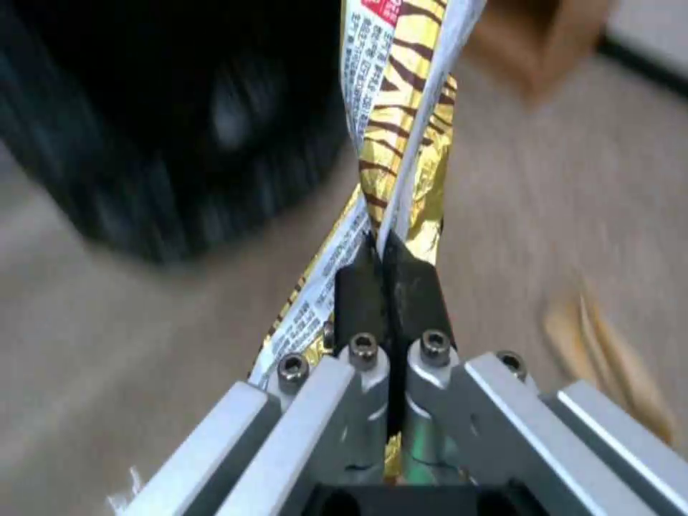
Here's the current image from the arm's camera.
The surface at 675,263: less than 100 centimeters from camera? Yes
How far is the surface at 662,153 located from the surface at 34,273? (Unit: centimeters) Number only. 121.9
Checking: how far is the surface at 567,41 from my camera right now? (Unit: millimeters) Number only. 742
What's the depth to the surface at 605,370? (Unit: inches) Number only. 17.9
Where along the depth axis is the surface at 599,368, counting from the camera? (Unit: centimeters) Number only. 45.8
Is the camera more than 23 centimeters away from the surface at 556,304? Yes
